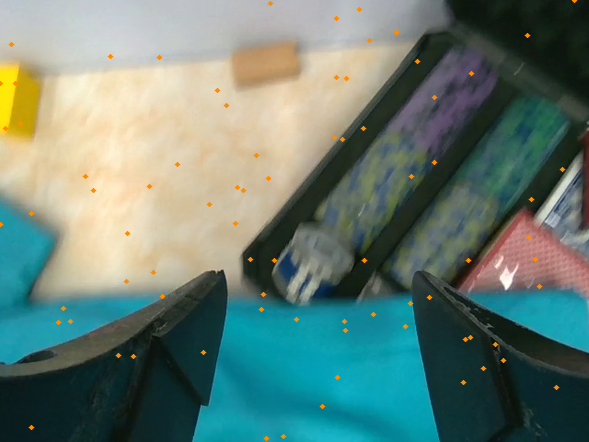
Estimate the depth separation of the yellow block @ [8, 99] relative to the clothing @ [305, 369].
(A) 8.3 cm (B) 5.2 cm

A

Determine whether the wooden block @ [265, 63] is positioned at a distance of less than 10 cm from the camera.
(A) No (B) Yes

A

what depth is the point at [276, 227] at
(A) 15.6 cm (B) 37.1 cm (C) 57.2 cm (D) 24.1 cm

D

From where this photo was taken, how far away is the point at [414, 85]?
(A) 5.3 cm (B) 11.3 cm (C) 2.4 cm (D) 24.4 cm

D

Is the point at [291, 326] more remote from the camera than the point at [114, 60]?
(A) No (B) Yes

A

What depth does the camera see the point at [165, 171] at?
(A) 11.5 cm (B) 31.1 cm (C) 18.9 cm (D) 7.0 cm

B

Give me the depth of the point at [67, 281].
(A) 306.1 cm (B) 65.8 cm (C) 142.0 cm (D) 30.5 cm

D

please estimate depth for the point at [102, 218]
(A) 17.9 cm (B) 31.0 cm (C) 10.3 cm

B

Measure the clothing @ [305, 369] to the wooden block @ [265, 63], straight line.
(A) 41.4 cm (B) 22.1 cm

B

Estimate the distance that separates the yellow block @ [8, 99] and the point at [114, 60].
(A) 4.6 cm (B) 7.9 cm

B

